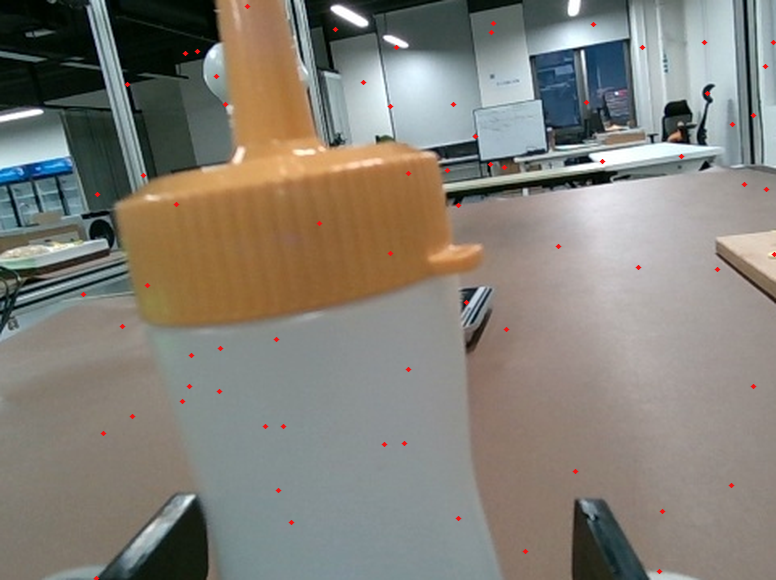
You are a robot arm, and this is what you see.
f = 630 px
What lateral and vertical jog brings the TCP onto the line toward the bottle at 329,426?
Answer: Left by 0.006 m / up by 0.046 m
